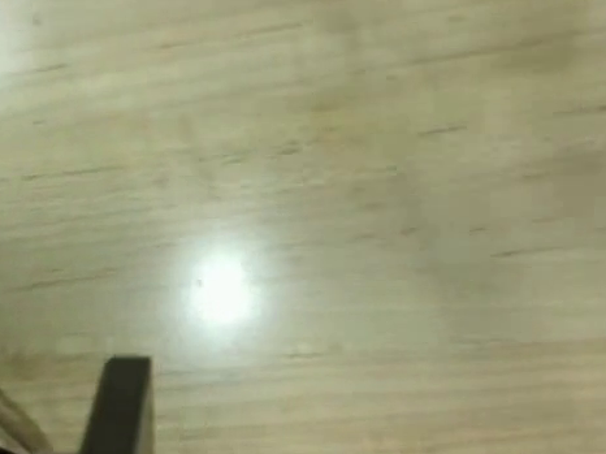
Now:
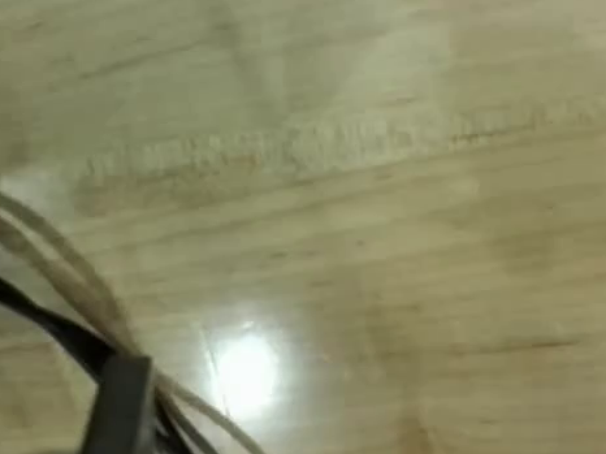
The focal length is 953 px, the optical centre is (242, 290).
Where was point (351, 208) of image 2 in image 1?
[210, 392]
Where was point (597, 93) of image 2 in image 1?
[377, 338]
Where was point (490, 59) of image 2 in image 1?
[303, 310]
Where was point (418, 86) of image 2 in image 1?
[253, 321]
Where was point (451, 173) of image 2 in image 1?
[279, 377]
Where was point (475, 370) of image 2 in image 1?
out of view
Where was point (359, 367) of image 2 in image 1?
out of view
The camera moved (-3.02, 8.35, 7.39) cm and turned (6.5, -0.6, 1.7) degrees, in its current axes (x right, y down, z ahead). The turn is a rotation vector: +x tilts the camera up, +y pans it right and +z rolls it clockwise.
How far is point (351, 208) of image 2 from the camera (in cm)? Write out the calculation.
In image 1: (210, 392)
Lens distortion: small
Corrected for the turn = (210, 392) rotated by (-6.5, 0.6, -1.7) degrees = (224, 504)
Disparity in y = 504 - 208 = 296 px
Pixels from centre = 504 - 290 = 214 px
Depth = (focal length × move down - pixels from centre × move ahead) / disparity = (953 × 8.35 - 214 × 7.39) / 296 = (7957.55 - 1581.46) / 296 = 6376.09 / 296 = 21.5 cm
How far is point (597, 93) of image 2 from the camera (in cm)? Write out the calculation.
In image 1: (377, 338)
Lens distortion: small
Corrected for the turn = (377, 338) rotated by (-6.5, 0.6, -1.7) degrees = (392, 443)
Disparity in y = 443 - 93 = 350 px
Pixels from centre = 443 - 290 = 153 px
Depth = (focal length × move down - pixels from centre × move ahead) / disparity = (953 × 8.35 - 153 × 7.39) / 350 = (7957.55 - 1130.67) / 350 = 6826.88 / 350 = 19.5 cm
